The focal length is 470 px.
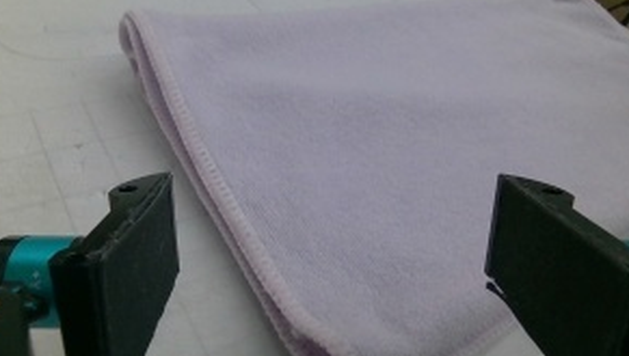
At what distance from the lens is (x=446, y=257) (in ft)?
0.539

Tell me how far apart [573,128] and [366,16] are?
0.129m

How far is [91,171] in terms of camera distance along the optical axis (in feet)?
0.536

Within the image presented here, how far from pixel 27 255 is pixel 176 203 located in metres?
0.093

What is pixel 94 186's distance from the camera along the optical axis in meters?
0.159

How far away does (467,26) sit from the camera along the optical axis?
1.015 ft

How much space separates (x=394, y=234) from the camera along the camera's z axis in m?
0.166

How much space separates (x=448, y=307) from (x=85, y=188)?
4.92 inches

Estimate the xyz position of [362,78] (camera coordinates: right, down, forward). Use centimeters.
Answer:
(2.3, -4.8, 23.1)

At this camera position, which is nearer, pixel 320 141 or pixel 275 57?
pixel 320 141

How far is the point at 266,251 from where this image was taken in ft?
0.466

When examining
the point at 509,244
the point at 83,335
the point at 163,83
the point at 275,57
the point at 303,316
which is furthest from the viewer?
the point at 275,57

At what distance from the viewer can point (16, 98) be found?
179mm

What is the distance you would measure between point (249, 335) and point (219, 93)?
0.323 feet

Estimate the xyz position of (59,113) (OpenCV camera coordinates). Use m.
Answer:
(-0.101, -0.026, 0.180)

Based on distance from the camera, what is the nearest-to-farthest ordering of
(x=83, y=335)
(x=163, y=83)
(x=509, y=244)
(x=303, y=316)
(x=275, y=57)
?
1. (x=83, y=335)
2. (x=509, y=244)
3. (x=303, y=316)
4. (x=163, y=83)
5. (x=275, y=57)

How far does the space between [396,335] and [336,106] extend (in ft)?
0.345

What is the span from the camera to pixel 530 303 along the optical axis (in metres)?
0.088

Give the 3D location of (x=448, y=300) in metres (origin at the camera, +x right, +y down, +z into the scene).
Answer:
(0.040, 0.037, 0.143)

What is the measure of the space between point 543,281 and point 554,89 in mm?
235

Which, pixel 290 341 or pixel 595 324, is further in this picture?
pixel 290 341

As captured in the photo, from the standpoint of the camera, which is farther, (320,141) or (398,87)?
(398,87)

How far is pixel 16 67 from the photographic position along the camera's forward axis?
0.629 ft
